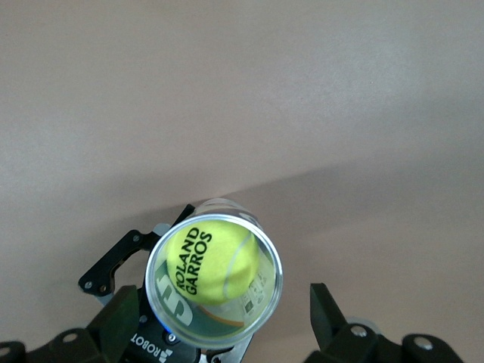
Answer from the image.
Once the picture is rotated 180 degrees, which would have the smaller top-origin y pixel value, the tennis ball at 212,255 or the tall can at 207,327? The tall can.
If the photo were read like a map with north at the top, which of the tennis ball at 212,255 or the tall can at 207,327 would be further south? The tall can.
